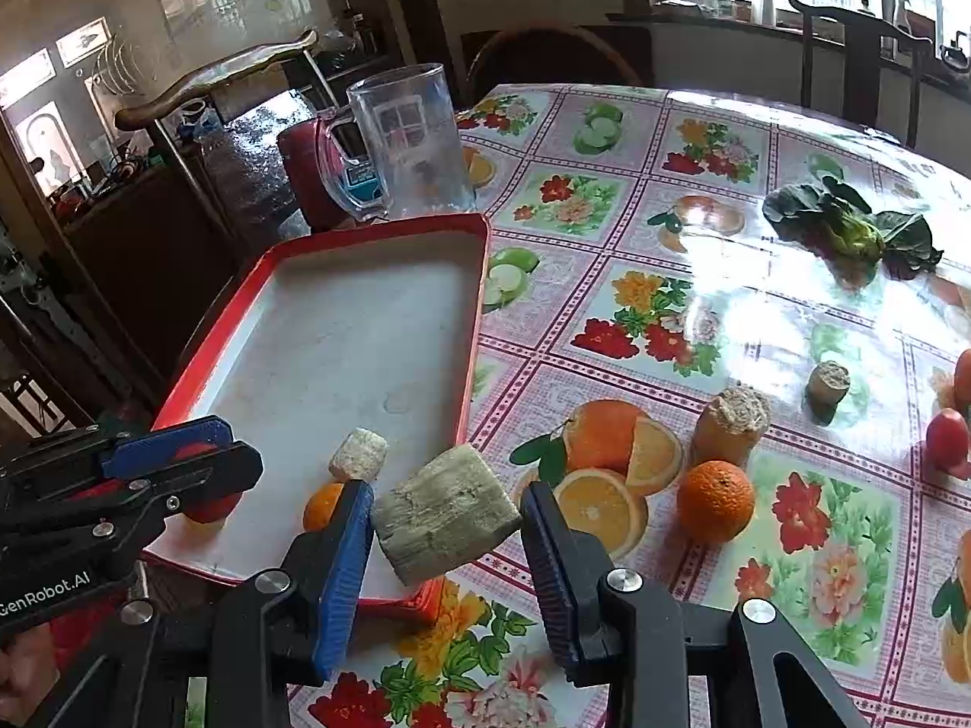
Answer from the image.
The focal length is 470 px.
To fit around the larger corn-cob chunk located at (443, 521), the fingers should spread 3.4 centimetres.
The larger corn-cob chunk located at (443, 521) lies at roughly 10.9 centimetres from the camera.
